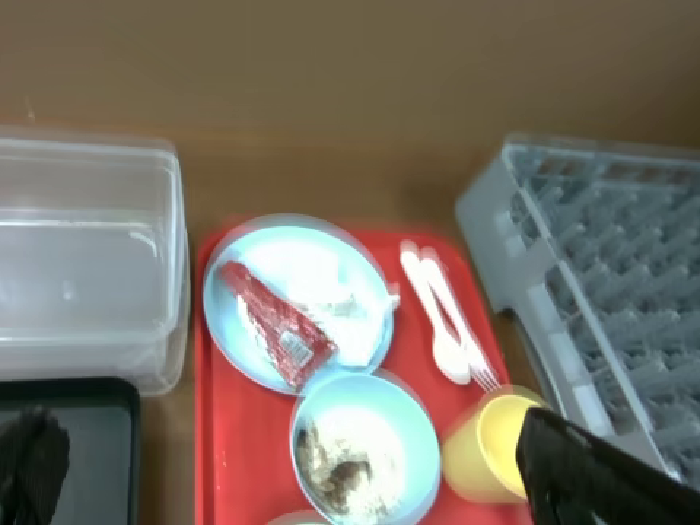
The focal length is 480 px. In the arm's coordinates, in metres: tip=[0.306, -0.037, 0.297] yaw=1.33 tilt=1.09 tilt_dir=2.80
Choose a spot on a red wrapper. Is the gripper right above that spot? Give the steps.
Red wrapper: pixel (299, 347)
Spot straight below the gripper: below the image
Offset right in the image ~ 0.062 m
Offset up in the image ~ 0.156 m
Image right, in the arm's axes = (cos(yaw), sin(yaw)) = (cos(1.33), sin(1.33)) = (0.238, 0.971)
Image up, in the arm's axes = (-sin(yaw), cos(yaw)) = (-0.971, 0.238)
Move = offset right * image right + offset up * image up = 0.062 * (0.238, 0.971) + 0.156 * (-0.971, 0.238) = (-0.137, 0.097) m
Goal = tip + move = (0.306, -0.037) + (-0.137, 0.097) = (0.169, 0.060) m
Distance to move = sqrt((-0.137)**2 + 0.097**2) = 0.168 m
Lined up (within 0.02 m)? 0.168 >= 0.02, so no
